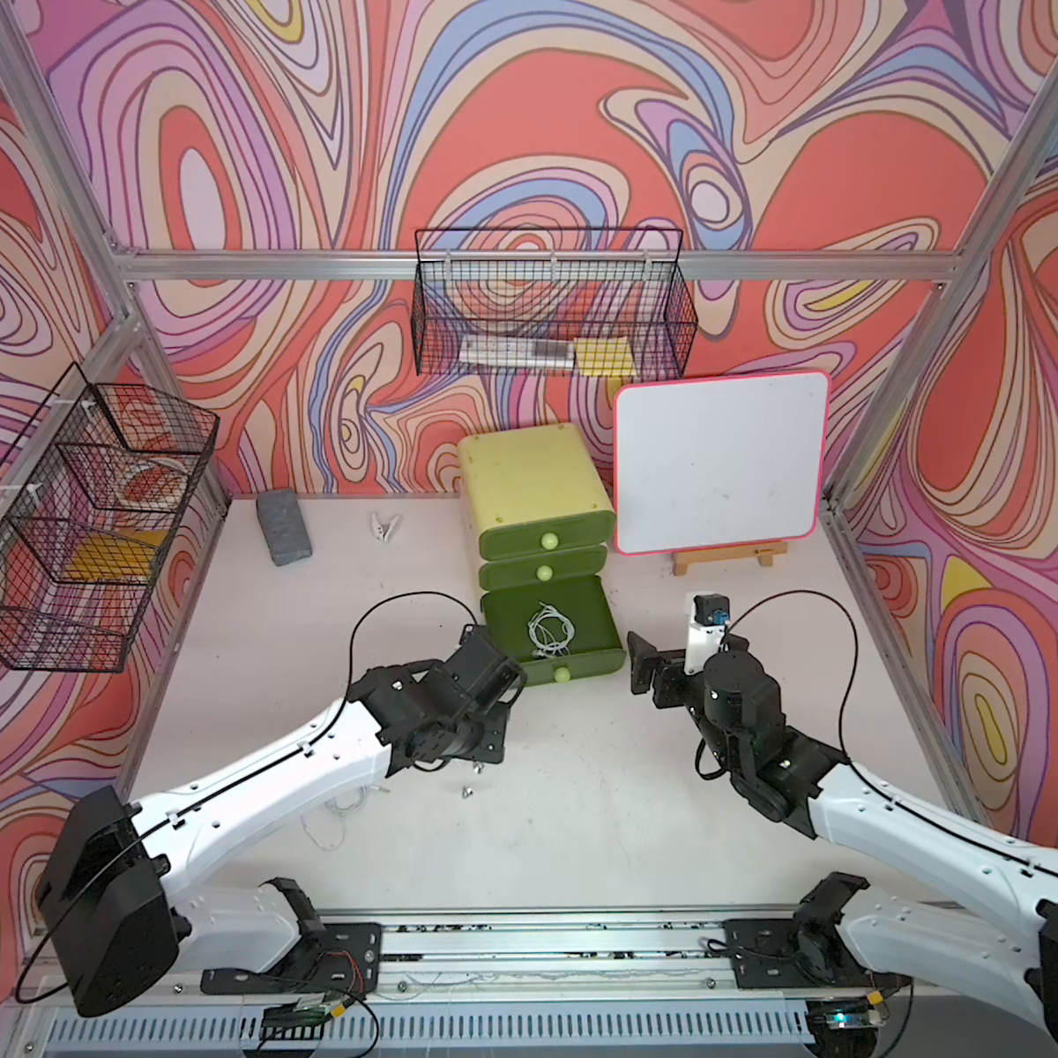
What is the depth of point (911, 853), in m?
0.511
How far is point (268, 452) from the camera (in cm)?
118.4
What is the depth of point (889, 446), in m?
1.108
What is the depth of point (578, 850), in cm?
83.3
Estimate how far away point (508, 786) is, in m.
0.885
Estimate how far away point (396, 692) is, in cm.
55.5
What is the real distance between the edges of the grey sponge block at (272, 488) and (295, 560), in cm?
16.2
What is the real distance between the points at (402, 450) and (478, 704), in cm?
68.4
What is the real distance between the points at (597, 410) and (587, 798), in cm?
63.6
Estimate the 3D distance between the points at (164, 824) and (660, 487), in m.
0.832
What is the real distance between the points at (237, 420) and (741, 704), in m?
0.938
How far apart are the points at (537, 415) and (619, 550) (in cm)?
28.0
